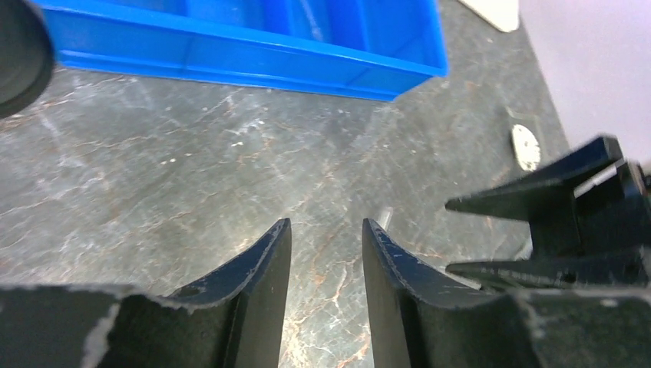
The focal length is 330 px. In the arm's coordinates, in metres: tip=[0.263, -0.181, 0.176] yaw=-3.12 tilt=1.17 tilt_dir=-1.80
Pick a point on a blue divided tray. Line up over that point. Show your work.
Blue divided tray: pixel (145, 41)
Where the gripper would land: (232, 243)
Offset right in the picture ≈ -0.084 m
Offset up in the picture ≈ 0.135 m
Picture right, in the arm's axes = (cos(yaw), sin(yaw)) = (cos(-3.12), sin(-3.12)) = (-1.000, -0.022)
Picture up, in the arm's axes = (-sin(yaw), cos(yaw)) = (0.022, -1.000)
Move = offset right × picture right + offset up × picture up = -0.084 × (-1.000, -0.022) + 0.135 × (0.022, -1.000) = (0.087, -0.133) m
Target = tip + move = (0.263, -0.181) + (0.087, -0.133) = (0.350, -0.314) m
Length of the move = √(0.087² + (-0.133)²) = 0.159 m
Lined up to begin with (within 0.02 m)? 0.159 ≥ 0.02, so no
